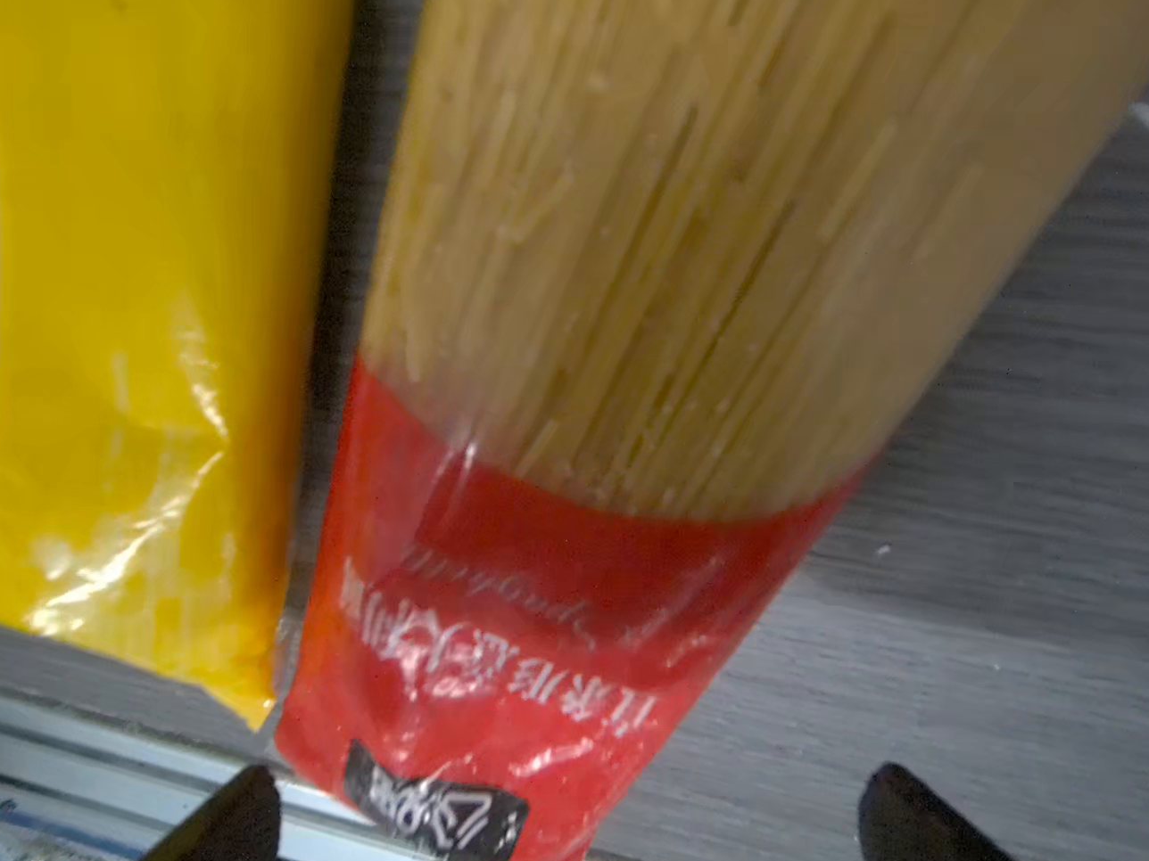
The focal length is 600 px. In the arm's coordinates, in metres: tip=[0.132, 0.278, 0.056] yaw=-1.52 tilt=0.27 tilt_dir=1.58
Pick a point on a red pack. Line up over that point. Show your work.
Red pack: at (544, 653)
Where the gripper would land: (591, 723)
Error right in the picture ≈ -0.007 m
Error up in the picture ≈ 0.014 m
Picture right, in the arm's axes = (cos(yaw), sin(yaw)) = (cos(-1.52), sin(-1.52)) = (0.051, -0.999)
Picture up, in the arm's axes = (-sin(yaw), cos(yaw)) = (0.999, 0.051)
Move = error right × picture right + error up × picture up = -0.007 × (0.051, -0.999) + 0.014 × (0.999, 0.051) = (0.014, 0.008) m
Goal = tip + move = (0.132, 0.278) + (0.014, 0.008) = (0.146, 0.286) m
Length of the move = √(0.014² + 0.008²) = 0.016 m
Lined up already (within 0.02 m)? 0.016 < 0.02, so yes
